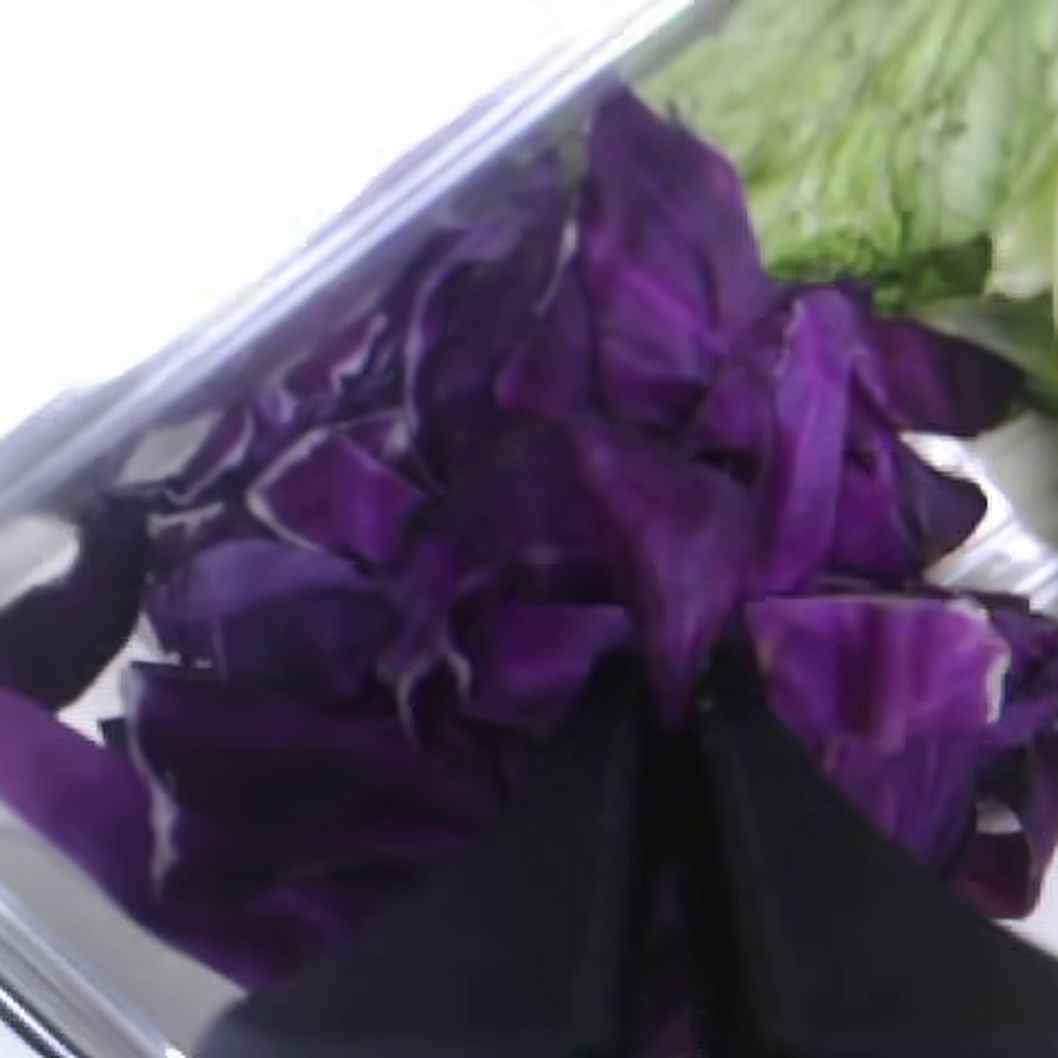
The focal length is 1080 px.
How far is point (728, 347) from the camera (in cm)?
12.5
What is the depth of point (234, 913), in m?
0.12
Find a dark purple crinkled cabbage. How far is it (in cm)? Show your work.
Position in the image: (594, 439)
Edge pixels: (235, 975), (995, 360)
Size in pixels = √((995 − 235)² + (975 − 360)²) = 978 px
Actual size ≈ 11.5 cm
Depth = focal length × actual size / size in pixels = 1080 × 11.5 / 978 = 12.7 cm
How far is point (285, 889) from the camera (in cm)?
12.1
